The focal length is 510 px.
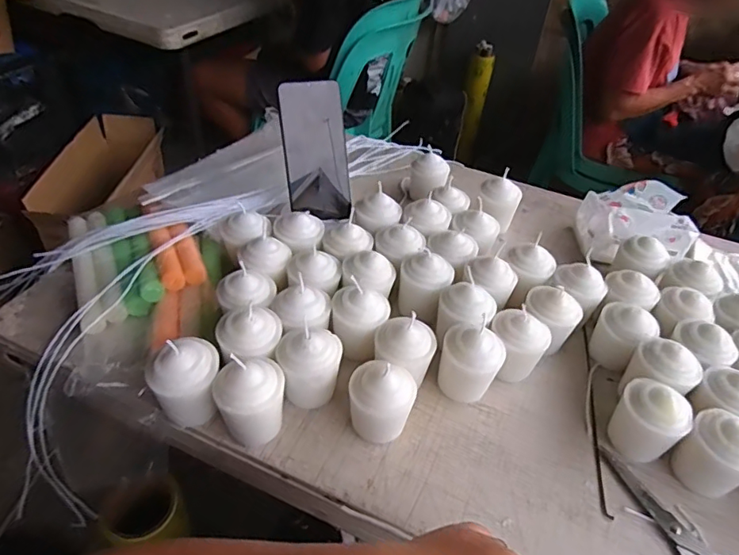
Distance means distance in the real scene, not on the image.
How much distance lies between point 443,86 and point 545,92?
0.495 metres

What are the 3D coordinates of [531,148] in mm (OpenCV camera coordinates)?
(698, -555, 2196)

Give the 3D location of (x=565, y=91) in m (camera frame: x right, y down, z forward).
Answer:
(0.578, -0.547, 1.501)

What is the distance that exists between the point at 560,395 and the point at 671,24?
1.163 metres

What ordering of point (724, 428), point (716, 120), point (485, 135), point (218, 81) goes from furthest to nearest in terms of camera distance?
point (485, 135) > point (218, 81) > point (716, 120) > point (724, 428)

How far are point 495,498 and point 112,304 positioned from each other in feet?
1.352

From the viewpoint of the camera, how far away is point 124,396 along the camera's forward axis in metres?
0.464

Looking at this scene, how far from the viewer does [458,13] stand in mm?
1986

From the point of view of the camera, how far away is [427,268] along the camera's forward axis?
54.3cm

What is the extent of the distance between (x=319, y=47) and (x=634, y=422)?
1094 mm

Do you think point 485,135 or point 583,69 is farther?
point 485,135

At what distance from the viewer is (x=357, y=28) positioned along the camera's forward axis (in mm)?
1296

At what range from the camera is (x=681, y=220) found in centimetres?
65.6

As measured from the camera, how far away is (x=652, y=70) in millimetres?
1294

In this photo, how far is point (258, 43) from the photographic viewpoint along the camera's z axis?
152.2 cm

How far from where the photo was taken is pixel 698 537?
41.4 cm

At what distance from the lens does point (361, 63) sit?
4.420ft

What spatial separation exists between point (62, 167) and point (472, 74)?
1557 mm

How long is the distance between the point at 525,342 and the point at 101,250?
0.477 meters

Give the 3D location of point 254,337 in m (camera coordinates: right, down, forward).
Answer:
(-0.101, 0.053, 0.451)

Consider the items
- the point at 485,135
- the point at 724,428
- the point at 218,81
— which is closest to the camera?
the point at 724,428

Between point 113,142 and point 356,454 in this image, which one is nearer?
point 356,454

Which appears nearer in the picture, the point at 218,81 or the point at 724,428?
the point at 724,428
